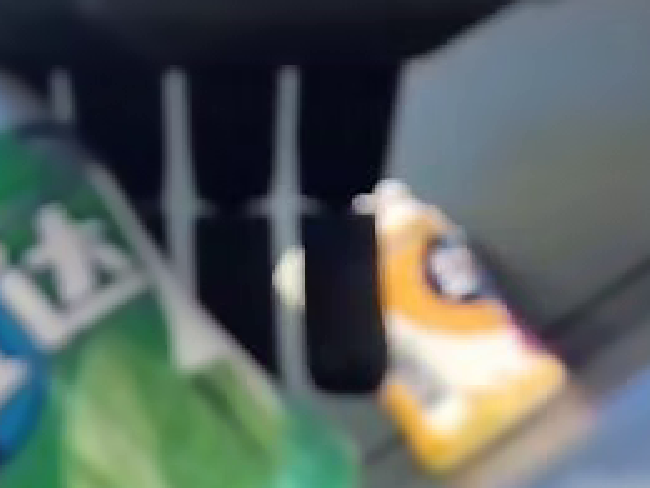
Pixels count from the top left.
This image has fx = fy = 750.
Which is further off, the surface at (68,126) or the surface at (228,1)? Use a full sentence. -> Given the surface at (68,126) and the surface at (228,1), the farther one from the lens is the surface at (68,126).
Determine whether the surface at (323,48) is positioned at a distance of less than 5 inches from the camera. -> yes
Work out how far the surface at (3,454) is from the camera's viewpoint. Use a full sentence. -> The camera is separated from the surface at (3,454) by 2.7 inches.
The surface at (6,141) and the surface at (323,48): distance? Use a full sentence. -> The surface at (6,141) and the surface at (323,48) sit about 1.4 inches from each other.
